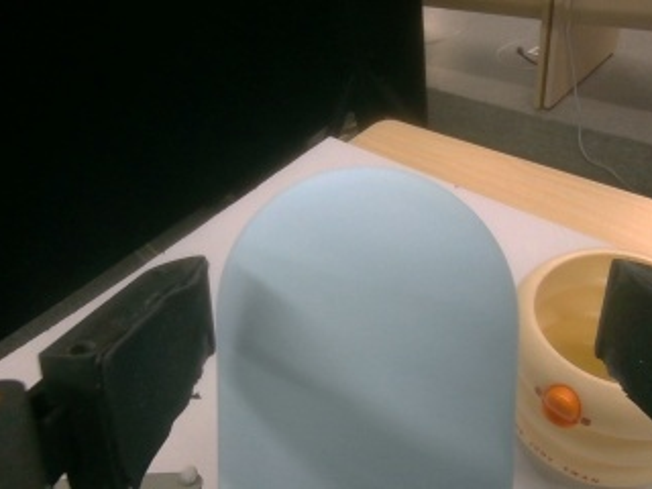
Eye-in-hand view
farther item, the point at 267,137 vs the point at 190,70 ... The point at 267,137.
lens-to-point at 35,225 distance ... 85.1 centimetres.
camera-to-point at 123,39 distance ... 88.3 centimetres.
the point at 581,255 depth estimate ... 22.9 centimetres.
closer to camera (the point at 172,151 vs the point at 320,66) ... The point at 172,151.
